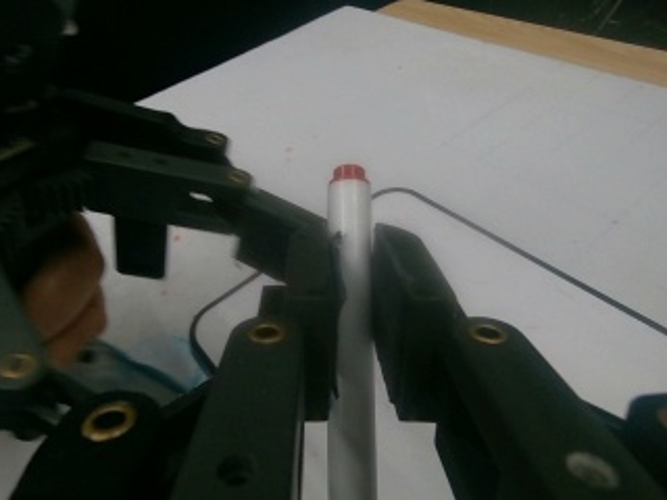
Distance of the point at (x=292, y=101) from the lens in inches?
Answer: It's about 15.6 inches away.
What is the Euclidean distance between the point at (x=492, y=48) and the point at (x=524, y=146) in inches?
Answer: Around 6.2 inches, point to point.
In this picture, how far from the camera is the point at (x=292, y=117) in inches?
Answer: Depth: 14.9 inches.
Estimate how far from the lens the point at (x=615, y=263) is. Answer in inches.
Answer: The depth is 9.2 inches.
